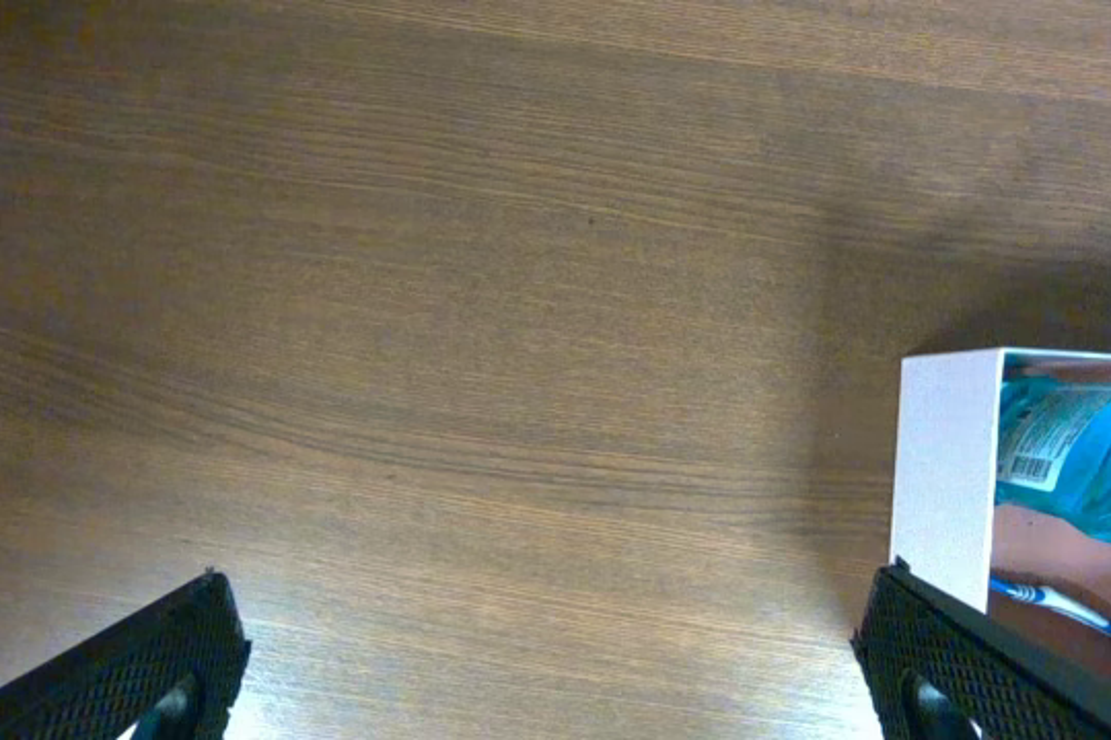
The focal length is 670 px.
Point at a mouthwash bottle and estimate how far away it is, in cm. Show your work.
Pixel: (1105, 445)
Edges: (1104, 385), (1104, 539)
Span in the image = 539 - 385 = 154 px
Real span ≈ 6.7 cm
Depth = focal length * real span / span in the image = 670 * 6.7 / 154 = 29.1 cm
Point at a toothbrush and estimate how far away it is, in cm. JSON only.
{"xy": [1033, 595], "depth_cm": 37.6}
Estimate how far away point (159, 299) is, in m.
0.410
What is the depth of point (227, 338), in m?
0.407
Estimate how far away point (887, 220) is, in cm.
39.1
